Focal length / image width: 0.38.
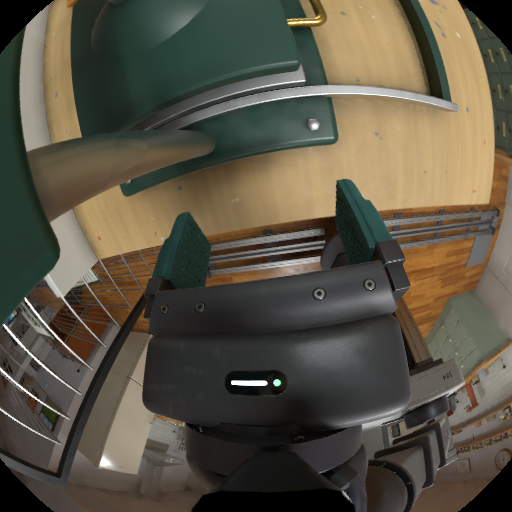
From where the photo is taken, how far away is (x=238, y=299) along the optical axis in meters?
0.068

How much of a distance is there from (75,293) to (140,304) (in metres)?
2.711

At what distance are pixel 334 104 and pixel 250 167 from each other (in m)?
0.136

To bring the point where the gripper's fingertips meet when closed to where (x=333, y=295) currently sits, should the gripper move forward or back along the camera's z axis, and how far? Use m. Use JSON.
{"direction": "back", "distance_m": 0.069}

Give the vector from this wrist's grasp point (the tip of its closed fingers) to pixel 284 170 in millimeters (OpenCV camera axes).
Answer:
(29, -80, 100)

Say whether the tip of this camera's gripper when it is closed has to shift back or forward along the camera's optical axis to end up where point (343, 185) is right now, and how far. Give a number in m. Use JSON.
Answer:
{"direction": "back", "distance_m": 0.029}

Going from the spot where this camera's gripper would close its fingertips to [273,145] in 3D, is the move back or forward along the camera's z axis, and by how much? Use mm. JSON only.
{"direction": "forward", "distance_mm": 59}

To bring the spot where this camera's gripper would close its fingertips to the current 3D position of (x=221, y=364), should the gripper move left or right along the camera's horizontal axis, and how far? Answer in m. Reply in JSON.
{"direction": "left", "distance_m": 0.017}

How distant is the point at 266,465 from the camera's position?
1.7 centimetres

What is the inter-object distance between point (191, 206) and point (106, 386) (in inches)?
98.92

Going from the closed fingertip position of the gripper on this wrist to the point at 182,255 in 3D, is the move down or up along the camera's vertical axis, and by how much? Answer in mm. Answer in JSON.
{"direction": "down", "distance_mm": 27}

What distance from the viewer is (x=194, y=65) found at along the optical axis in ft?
0.303

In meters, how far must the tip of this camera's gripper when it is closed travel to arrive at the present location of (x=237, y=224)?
0.153

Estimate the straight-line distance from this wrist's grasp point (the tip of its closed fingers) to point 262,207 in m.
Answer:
0.136

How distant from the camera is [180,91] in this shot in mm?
105

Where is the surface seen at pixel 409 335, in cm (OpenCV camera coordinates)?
(64.0, 33.1, 59.6)

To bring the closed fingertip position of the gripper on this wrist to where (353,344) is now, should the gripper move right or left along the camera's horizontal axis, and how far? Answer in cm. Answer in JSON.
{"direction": "right", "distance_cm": 2.2}

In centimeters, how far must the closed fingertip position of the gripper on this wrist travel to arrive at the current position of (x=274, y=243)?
114.2

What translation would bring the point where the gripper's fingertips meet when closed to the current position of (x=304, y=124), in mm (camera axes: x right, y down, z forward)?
(45, -111, 42)

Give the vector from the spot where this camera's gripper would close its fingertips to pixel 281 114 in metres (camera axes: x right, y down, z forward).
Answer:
(0.020, -0.121, 0.039)
